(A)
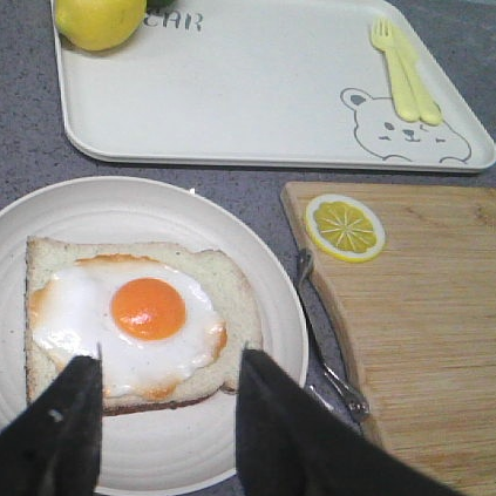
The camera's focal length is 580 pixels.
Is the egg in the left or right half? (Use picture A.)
left
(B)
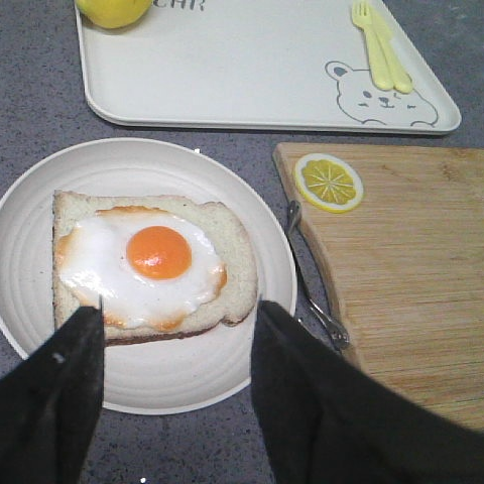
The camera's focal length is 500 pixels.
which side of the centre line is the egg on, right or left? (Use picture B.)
left
